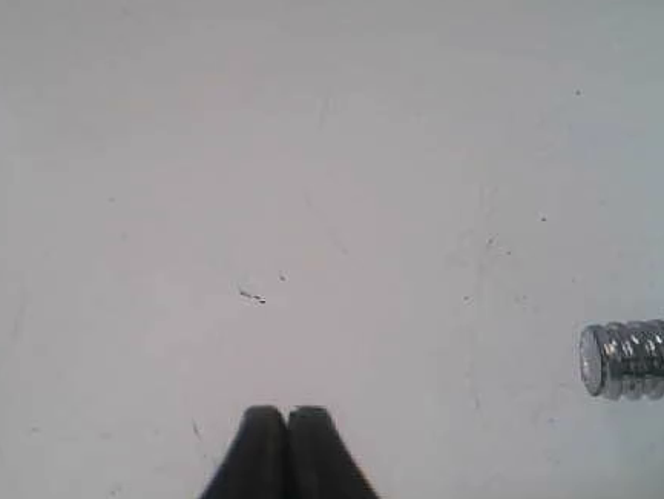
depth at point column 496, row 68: 46 cm
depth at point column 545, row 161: 38 cm
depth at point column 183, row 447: 26 cm
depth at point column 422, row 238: 34 cm
